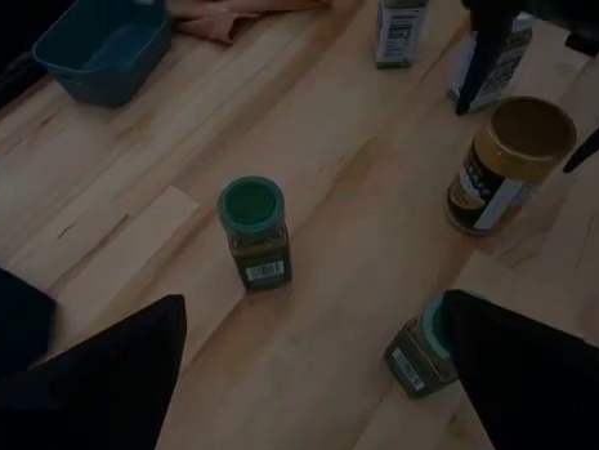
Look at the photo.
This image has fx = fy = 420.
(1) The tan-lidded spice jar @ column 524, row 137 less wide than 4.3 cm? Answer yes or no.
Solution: no
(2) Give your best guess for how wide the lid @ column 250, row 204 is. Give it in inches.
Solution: I'd put it at 1.7 in.
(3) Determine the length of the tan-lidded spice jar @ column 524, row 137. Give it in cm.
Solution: Probably 11.7 cm.
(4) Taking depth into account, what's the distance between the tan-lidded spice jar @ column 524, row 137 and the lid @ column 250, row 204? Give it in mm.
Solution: It comes to 194 mm.
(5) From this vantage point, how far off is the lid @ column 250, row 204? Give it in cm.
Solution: Its depth is about 28.1 cm.
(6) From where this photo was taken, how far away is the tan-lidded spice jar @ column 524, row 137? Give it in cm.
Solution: Its depth is about 28.4 cm.
